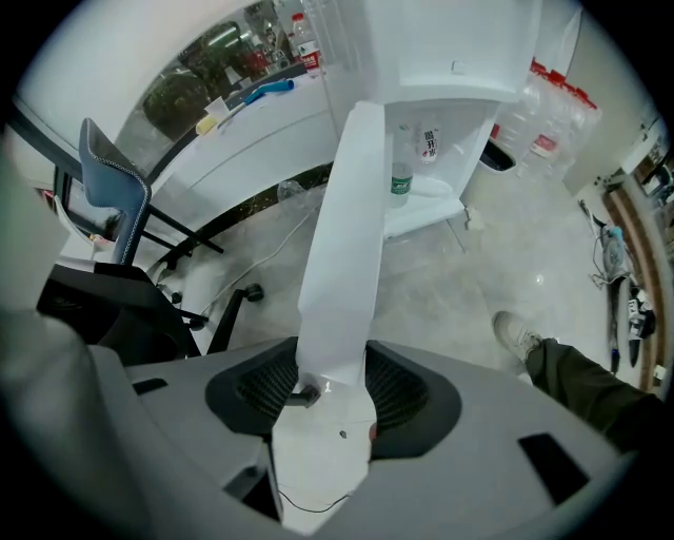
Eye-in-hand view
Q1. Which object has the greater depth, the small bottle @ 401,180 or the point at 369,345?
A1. small bottle @ 401,180

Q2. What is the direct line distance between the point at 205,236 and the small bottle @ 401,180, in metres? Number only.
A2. 0.957

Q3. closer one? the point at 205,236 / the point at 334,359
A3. point at 334,359

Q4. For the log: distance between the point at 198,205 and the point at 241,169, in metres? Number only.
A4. 0.277

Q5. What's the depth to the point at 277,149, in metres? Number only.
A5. 0.458

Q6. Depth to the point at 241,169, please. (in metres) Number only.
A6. 0.482

